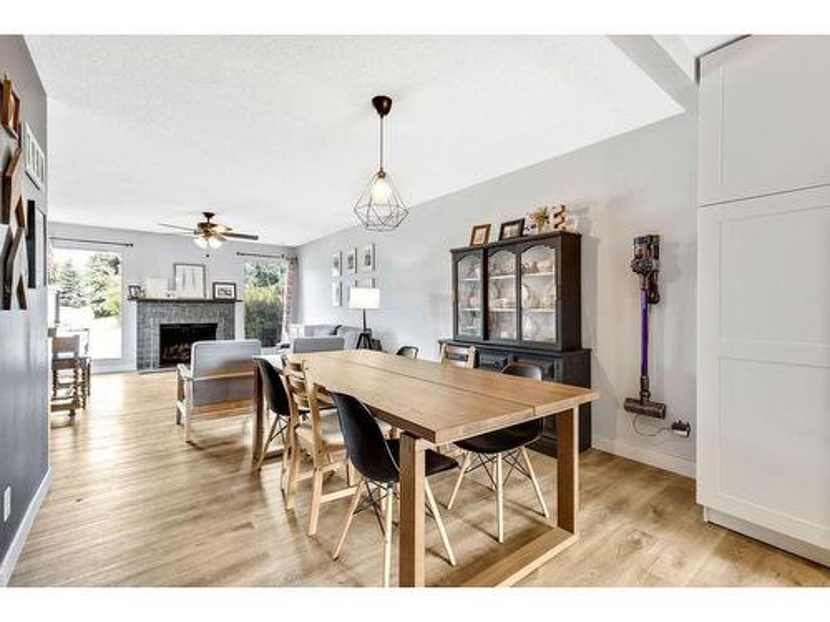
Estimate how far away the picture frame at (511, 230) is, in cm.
367.1
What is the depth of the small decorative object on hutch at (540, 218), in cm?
339.5
